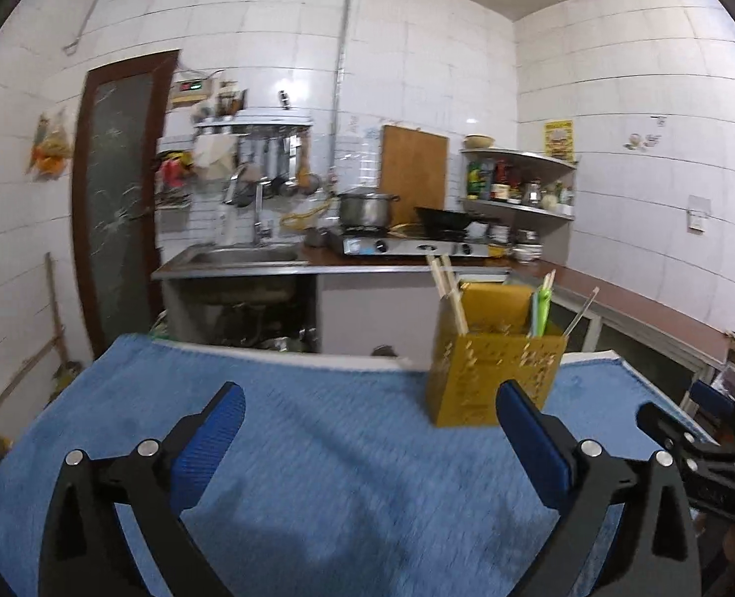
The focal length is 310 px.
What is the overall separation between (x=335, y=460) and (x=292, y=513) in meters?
0.079

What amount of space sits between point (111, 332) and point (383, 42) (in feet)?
7.993

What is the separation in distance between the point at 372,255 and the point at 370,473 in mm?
1013

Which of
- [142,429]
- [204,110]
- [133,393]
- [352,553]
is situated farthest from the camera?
[204,110]

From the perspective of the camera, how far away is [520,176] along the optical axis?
1.687 m

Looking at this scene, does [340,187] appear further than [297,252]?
Yes

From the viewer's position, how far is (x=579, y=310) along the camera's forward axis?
99.2 centimetres

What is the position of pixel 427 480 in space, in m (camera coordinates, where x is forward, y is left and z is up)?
(0.264, -0.060, -0.182)

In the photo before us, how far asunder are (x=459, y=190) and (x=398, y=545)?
1.930 metres

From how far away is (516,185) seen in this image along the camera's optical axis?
1673 millimetres

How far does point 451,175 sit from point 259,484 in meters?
1.900

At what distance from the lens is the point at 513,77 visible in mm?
1662

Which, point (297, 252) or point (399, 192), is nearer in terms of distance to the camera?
point (297, 252)

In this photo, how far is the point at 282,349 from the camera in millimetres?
1337

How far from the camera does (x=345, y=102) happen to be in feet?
4.674

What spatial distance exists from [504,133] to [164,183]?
215.1 centimetres

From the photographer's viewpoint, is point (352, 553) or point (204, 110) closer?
point (352, 553)

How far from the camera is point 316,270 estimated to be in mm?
1081

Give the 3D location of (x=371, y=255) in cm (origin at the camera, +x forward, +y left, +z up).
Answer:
(122.1, -1.6, 17.3)

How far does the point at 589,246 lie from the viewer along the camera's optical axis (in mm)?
1418

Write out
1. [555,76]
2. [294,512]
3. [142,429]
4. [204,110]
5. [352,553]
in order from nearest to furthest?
[352,553], [294,512], [142,429], [204,110], [555,76]

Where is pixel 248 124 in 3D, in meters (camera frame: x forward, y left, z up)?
(1.230, 0.580, 0.847)

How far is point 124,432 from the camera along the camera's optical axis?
0.822ft
